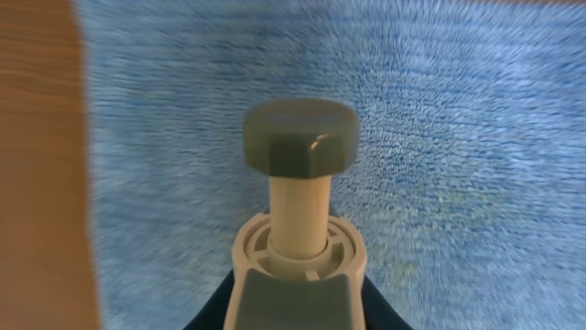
i need the depth for the spot at (402, 49)
Roughly is fine.
6 inches.
Where in the image do you see a blue cloth, and how far from the camera (in inches)?
(458, 137), 6 inches
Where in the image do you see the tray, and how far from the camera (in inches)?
I don't see the tray anywhere in the frame.
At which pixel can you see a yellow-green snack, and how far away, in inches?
I can't tell, because I don't see any yellow-green snack.
Camera-to-spot at (217, 219) range? Roughly is fine.
Close to 7 inches.
